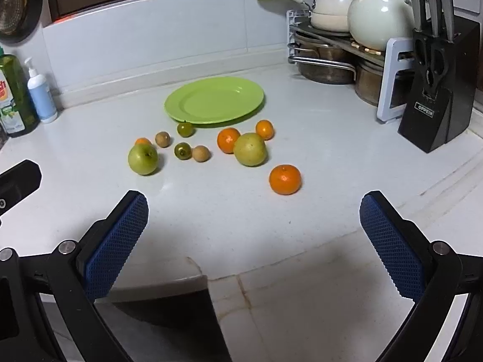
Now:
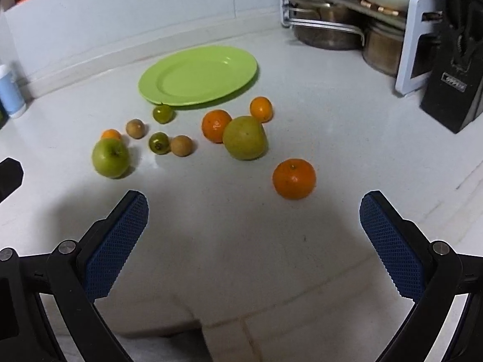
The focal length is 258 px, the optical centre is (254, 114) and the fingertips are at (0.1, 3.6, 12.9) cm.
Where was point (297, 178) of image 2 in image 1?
[285, 177]
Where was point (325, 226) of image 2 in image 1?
[307, 214]
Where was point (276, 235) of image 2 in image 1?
[268, 218]
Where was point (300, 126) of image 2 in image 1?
[295, 143]
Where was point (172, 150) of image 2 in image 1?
[193, 156]
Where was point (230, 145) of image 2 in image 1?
[238, 154]
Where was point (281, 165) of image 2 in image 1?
[275, 168]
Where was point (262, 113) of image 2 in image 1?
[265, 132]
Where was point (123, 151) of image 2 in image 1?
[154, 154]
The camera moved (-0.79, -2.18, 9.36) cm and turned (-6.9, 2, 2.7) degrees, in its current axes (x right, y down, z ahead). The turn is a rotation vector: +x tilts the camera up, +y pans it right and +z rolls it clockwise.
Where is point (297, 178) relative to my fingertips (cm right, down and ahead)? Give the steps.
Same point in image 1: (285, 177)
Lens distortion: small
Without the rotation = (285, 177) rotated by (6.9, -2, -2.7) degrees = (277, 143)
Parallax in y = 143 - 178 = -35 px
Pixels from centre = 143 - 114 = 29 px
Depth = (focal length × move down - pixels from centre × move ahead) / parallax = (258 × (-2.18) - 29 × 9.36) / (-35) = (-562.44 - 271.44) / (-35) = -833.88 / (-35) = 23.8 cm
Right of the camera ≈ 4.1 cm
Down from the camera ≈ 6.1 cm
From the fingertips = (right, down, depth) - fingertips = (4.1, 6.1, 23.8) - (0.1, 3.6, 12.9) = (4.0, 2.5, 10.9) cm
If I closed now, would that point be between the fingertips? no
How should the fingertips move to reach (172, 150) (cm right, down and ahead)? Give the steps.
Same point in image 1: (193, 156)
Lens distortion: small
Without the rotation = (193, 156) rotated by (6.9, -2, -2.7) degrees = (186, 128)
Parallax in y = 128 - 150 = -22 px
Pixels from centre = 128 - 114 = 14 px
Depth = (focal length × move down - pixels from centre × move ahead) / parallax = (258 × (-2.18) - 14 × 9.36) / (-22) = (-562.44 - 131.04) / (-22) = -693.48 / (-22) = 31.5 cm
Right of the camera ≈ -10.4 cm
Down from the camera ≈ 4.5 cm
From the fingertips = (right, down, depth) - fingertips = (-10.4, 4.5, 31.5) - (0.1, 3.6, 12.9) = (-10.5, 0.9, 18.6) cm
If I closed now, would that point be between the fingertips? no
